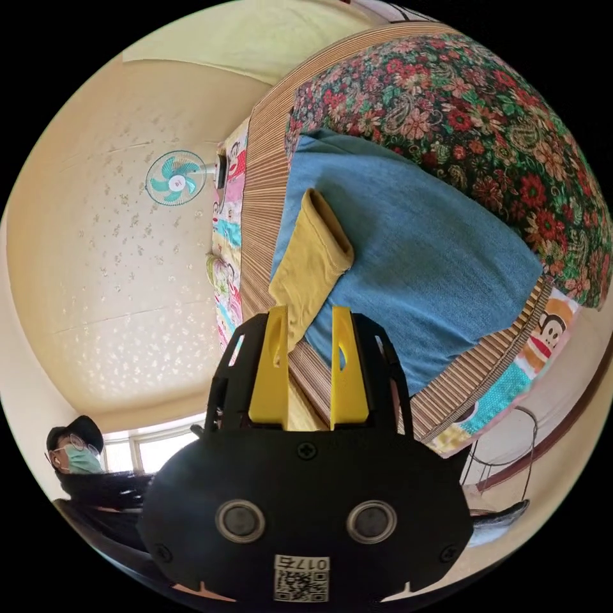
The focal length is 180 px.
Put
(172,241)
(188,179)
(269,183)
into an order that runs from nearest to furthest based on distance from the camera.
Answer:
(269,183), (188,179), (172,241)

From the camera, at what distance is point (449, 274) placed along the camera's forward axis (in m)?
0.104

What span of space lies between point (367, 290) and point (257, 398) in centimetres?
14.2

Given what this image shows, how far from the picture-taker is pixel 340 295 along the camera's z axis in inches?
7.90

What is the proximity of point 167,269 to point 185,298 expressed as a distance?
30.9cm

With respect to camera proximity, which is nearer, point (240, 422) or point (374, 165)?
point (240, 422)

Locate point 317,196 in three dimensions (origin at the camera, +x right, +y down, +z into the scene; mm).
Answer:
(14, -136, 184)

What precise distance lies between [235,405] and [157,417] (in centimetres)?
248.8

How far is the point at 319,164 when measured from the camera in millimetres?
173

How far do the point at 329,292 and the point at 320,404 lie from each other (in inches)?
11.35

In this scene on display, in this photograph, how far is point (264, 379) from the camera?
0.238ft

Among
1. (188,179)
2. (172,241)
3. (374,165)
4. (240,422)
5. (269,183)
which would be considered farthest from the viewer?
(172,241)

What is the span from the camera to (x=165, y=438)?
1.385 m

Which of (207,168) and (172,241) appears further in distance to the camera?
(172,241)

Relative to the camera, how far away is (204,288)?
143.0 centimetres

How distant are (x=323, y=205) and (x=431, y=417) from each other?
0.982 feet

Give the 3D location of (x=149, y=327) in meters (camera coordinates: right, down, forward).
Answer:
(-1.420, 0.133, 1.273)

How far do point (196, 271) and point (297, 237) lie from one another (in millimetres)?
1417

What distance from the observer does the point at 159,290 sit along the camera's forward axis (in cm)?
118.7

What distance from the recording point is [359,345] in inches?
3.43

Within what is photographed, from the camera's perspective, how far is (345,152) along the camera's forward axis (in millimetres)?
142

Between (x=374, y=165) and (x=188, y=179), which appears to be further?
(x=188, y=179)

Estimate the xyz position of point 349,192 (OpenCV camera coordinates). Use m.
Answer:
(0.046, -0.122, 0.156)
